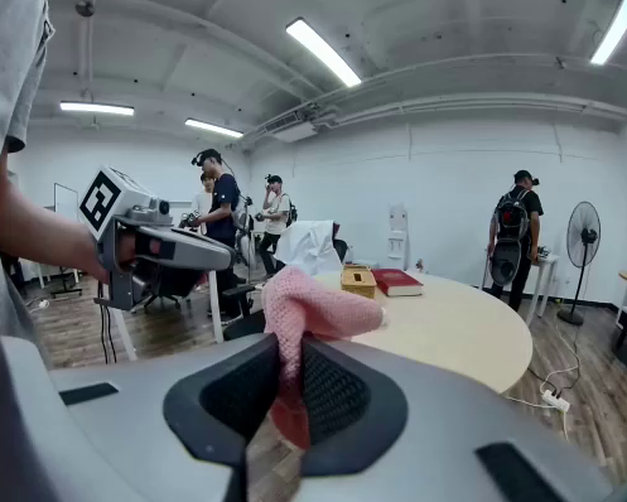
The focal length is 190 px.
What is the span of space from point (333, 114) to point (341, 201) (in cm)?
165.2

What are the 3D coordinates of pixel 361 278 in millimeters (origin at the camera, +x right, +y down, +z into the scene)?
(198, 112, 777)

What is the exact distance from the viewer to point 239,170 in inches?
188.58

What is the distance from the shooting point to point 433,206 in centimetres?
278.7

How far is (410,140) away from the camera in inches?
110.40

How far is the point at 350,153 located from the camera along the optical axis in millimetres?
3449

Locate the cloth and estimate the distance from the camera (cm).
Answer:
(314,313), 10.6 cm

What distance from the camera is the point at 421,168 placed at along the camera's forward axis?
109.72 inches

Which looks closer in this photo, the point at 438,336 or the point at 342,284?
the point at 438,336

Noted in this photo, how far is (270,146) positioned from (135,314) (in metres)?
4.787

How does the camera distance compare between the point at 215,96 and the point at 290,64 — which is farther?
the point at 215,96

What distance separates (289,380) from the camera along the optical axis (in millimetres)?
98

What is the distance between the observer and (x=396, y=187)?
3064mm

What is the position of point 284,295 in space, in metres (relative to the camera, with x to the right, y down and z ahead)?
(-0.016, 0.025, 0.103)

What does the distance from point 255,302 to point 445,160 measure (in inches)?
139.48

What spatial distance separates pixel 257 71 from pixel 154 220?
3.315 meters

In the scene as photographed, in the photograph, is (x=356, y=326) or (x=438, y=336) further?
(x=438, y=336)

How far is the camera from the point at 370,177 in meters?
3.302
